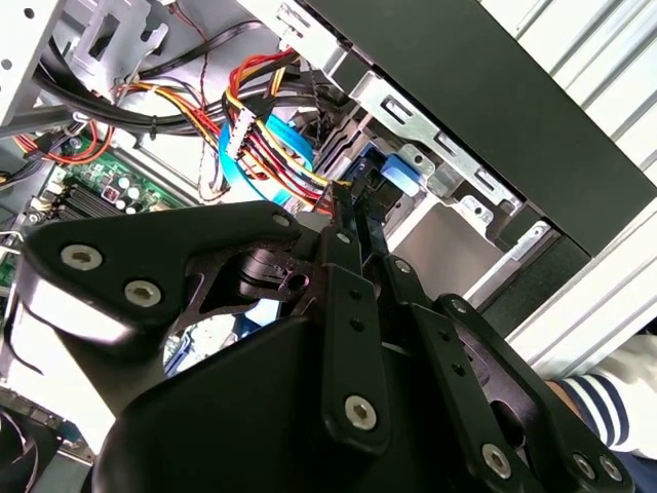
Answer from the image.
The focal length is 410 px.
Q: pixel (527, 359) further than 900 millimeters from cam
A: no
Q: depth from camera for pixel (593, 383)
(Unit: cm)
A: It's roughly 40.8 centimeters from the lens.
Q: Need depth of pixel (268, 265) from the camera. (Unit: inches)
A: Close to 4.3 inches.
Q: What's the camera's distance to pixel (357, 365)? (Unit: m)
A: It's about 0.073 meters away.
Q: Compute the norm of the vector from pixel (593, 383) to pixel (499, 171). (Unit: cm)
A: Roughly 36.7 centimeters in a straight line.
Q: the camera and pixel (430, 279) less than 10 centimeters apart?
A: no
